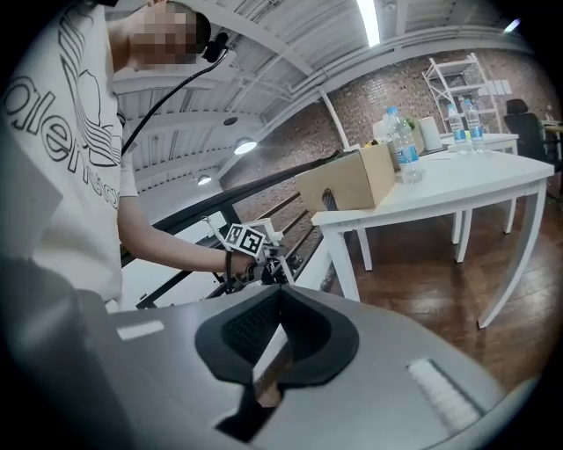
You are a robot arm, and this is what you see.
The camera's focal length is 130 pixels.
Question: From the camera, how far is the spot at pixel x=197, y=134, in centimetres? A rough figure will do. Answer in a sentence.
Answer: The range from the camera to the spot at pixel x=197, y=134 is 235 centimetres.

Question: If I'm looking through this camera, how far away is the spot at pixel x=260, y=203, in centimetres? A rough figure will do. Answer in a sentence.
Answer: The spot at pixel x=260, y=203 has a depth from the camera of 410 centimetres.

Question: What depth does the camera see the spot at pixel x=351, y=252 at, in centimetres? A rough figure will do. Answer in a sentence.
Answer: The distance between the lens and the spot at pixel x=351, y=252 is 129 centimetres.

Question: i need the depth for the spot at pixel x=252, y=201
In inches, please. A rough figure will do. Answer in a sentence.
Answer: The spot at pixel x=252, y=201 is at a depth of 168 inches.

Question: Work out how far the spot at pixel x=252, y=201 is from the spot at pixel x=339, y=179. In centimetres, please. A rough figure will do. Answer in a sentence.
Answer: In the real scene, the spot at pixel x=252, y=201 and the spot at pixel x=339, y=179 are separated by 417 centimetres, point to point.

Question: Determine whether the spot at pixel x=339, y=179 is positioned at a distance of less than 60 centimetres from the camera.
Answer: Yes.

